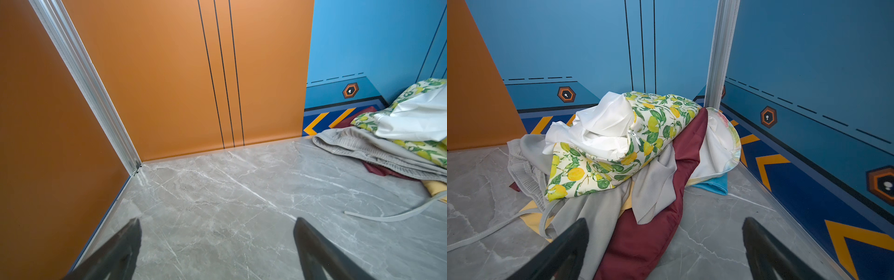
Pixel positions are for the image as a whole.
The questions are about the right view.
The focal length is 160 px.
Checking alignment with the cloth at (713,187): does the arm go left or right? right
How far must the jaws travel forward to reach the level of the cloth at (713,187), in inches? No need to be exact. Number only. 7
